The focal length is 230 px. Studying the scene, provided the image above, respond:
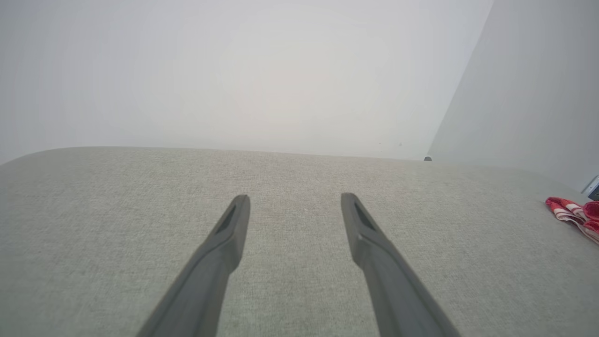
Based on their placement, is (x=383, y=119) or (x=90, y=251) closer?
(x=90, y=251)

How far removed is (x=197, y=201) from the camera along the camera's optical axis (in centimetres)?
26.1

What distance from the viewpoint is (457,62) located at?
573 millimetres

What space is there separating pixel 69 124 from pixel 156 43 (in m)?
0.292

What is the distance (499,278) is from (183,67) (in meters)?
0.616

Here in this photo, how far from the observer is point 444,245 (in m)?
0.236

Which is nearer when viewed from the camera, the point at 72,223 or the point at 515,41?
the point at 72,223

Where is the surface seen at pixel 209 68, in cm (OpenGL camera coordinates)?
(-19.5, 20.1, -50.8)

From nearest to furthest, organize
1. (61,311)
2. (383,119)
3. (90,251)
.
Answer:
(61,311) → (90,251) → (383,119)

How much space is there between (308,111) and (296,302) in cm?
47.4

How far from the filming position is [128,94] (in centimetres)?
50.6

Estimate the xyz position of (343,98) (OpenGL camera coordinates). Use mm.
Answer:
(118, 151, -583)

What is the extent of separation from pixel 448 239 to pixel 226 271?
25.8 centimetres

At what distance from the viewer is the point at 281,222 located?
0.243 meters

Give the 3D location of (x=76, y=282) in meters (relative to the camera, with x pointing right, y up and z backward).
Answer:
(-0.173, -0.098, -0.170)

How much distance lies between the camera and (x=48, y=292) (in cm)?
16.1

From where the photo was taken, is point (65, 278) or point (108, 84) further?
point (108, 84)

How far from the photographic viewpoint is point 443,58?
1.848 feet

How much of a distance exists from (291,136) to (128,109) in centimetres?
38.7

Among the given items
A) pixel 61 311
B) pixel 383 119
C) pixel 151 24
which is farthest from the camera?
pixel 383 119

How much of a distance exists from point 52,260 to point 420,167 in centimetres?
47.3

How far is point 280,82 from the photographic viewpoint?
542 mm

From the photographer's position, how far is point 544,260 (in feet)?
0.763
